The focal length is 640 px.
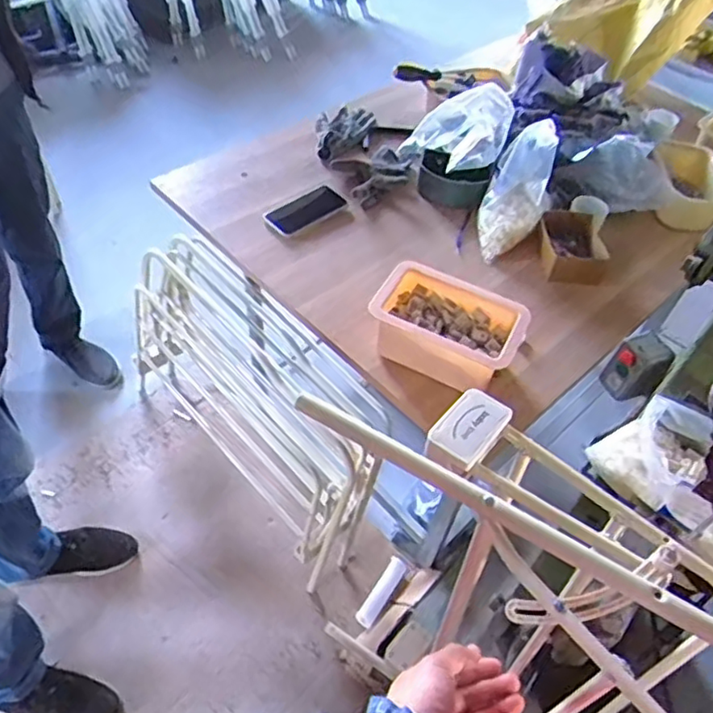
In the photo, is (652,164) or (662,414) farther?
(652,164)

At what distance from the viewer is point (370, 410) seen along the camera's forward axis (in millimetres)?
1225

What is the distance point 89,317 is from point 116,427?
0.316 m

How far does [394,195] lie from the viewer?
118.4 cm

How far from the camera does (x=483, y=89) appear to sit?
106.2 centimetres

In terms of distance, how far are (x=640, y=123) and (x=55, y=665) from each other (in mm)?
1657

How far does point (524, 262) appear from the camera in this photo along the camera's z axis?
1100 mm

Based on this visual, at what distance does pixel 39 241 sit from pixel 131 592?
0.781 m

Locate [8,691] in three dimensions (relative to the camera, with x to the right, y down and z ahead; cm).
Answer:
(-62.5, 60.2, 114.7)

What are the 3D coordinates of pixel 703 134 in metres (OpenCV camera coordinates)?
(0.693, -0.443, 1.274)

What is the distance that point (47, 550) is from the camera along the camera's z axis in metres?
1.322

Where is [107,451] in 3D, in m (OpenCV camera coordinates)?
(-0.621, 0.236, 1.593)

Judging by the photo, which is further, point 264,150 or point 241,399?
point 241,399

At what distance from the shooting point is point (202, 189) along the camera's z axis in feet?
3.739

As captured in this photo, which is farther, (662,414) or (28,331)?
(28,331)

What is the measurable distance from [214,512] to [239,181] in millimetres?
780

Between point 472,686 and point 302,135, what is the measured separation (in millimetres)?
1055

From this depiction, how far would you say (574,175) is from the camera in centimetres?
120.5

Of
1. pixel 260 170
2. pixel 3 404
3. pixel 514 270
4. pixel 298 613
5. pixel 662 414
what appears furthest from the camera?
pixel 3 404

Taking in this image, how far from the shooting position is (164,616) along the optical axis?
137.3 cm

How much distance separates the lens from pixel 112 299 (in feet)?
5.631

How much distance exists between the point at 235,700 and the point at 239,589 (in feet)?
0.753

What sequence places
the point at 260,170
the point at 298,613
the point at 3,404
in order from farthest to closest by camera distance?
the point at 3,404
the point at 298,613
the point at 260,170
